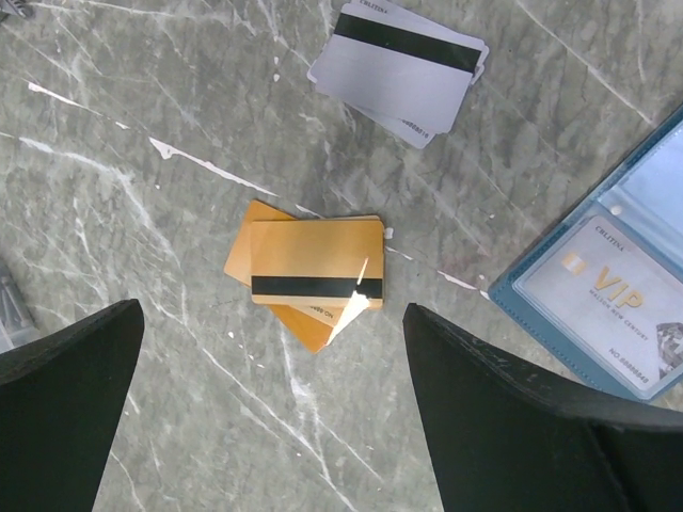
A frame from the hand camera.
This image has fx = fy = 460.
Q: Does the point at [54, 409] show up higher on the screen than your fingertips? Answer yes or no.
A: No.
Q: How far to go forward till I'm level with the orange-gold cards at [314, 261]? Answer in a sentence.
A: The forward offset of the orange-gold cards at [314, 261] from the gripper's fingertips along the tool axis is 10.4 centimeters.
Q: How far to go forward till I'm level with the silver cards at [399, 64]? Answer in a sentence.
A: The forward offset of the silver cards at [399, 64] from the gripper's fingertips along the tool axis is 17.9 centimeters.
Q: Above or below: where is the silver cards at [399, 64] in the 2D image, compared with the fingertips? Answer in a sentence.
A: In the 2D image, the silver cards at [399, 64] is above the fingertips.
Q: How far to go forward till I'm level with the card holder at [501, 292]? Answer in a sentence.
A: The forward offset of the card holder at [501, 292] from the gripper's fingertips along the tool axis is 7.6 centimeters.
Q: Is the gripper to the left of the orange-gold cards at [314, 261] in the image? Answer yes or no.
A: yes
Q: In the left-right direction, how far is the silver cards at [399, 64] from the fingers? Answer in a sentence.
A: In the left-right direction, the silver cards at [399, 64] is displaced from the claw by 6.9 centimeters to the right.
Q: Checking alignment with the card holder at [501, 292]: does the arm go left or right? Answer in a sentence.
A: From the hand's current position, the card holder at [501, 292] is to the right.
